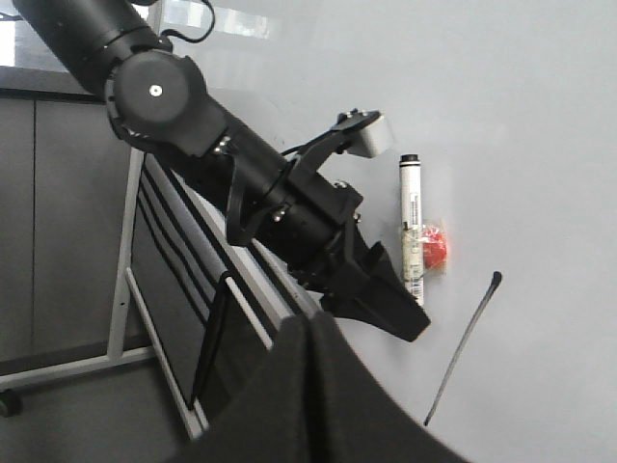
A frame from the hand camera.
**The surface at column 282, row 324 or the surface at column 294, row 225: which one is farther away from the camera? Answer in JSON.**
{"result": "surface at column 294, row 225"}

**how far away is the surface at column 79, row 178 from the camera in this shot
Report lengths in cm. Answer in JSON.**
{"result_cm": 96.6}

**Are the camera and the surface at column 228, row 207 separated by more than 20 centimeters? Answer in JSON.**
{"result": true}

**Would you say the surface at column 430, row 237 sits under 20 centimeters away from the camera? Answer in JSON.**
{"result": false}

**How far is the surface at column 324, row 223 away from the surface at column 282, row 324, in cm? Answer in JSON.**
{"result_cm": 20.2}

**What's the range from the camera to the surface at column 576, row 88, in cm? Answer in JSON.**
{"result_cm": 26.5}

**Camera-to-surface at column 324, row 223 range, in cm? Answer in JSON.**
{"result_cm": 30.4}

